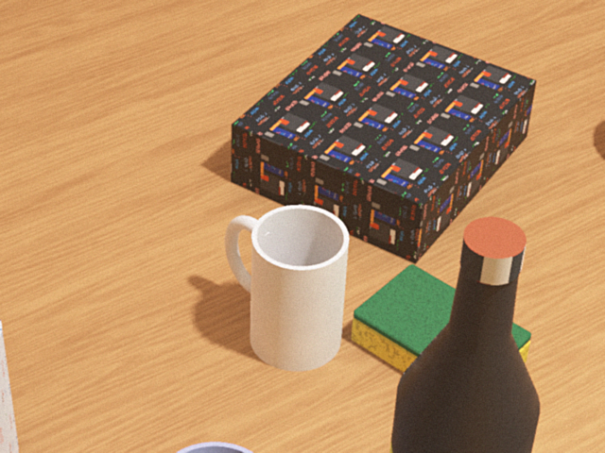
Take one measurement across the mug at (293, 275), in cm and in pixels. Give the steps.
Physical size ≈ 11.7 cm
Endpoints: (279, 209), (313, 368)
Size in the image = √((313 - 279)² + (368 - 209)²) = 163 px
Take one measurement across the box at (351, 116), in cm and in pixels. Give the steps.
Physical size ≈ 18.9 cm
Endpoints: (277, 84), (489, 178)
Size in the image = √((489 - 277)² + (178 - 84)²) = 232 px
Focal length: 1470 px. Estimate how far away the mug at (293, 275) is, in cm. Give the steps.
Depth = focal length × physical size / size in the image = 1470 × 11.7 / 163 = 105.5 cm
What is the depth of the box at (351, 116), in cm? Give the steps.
Depth = focal length × physical size / size in the image = 1470 × 18.9 / 232 = 119.8 cm
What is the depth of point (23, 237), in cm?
113.4
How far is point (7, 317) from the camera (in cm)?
106.8
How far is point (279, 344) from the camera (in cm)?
102.4
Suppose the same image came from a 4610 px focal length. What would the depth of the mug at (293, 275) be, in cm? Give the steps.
Depth = focal length × physical size / size in the image = 4610 × 11.7 / 163 = 330.9 cm
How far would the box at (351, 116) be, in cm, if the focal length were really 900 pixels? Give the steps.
Depth = focal length × physical size / size in the image = 900 × 18.9 / 232 = 73.3 cm
